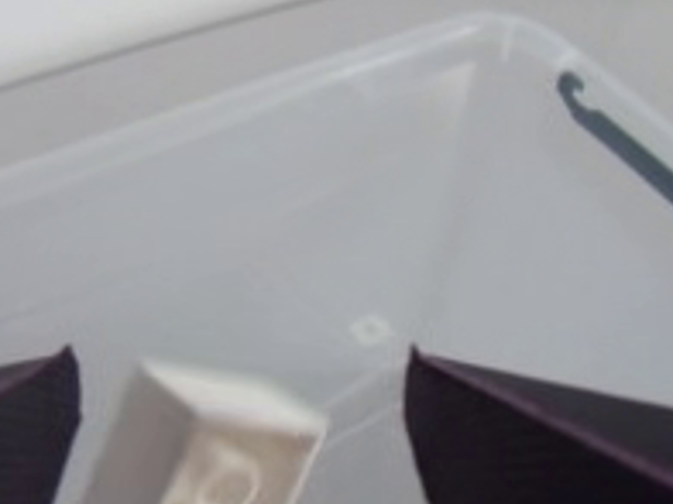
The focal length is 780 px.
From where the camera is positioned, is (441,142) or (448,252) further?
(448,252)

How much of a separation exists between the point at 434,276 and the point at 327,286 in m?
0.057

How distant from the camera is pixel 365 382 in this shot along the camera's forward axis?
364 millimetres

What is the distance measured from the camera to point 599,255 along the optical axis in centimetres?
26.8

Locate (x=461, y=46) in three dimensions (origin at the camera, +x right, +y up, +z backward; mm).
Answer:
(43, 68, -251)

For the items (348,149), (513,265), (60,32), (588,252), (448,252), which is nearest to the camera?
(348,149)

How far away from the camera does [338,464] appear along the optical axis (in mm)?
335

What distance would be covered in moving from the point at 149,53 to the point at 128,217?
33.4 cm

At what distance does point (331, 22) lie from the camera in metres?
0.557

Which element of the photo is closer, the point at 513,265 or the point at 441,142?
the point at 441,142

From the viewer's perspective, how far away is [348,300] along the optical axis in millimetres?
310

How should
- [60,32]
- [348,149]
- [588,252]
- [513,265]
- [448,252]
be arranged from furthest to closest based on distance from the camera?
[60,32] > [448,252] > [513,265] > [588,252] > [348,149]

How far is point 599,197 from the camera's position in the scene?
0.261 m

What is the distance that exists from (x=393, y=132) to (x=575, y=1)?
448mm

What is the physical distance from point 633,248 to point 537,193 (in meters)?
0.043

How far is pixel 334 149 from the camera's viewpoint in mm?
245

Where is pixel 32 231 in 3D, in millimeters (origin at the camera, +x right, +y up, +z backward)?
(-79, 4, -191)

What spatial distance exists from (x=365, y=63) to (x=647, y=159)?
99 mm

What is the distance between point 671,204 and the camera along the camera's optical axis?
0.241 metres

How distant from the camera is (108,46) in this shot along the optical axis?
513mm

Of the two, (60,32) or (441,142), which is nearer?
(441,142)

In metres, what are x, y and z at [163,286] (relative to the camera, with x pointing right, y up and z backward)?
(-0.053, -0.011, -0.237)
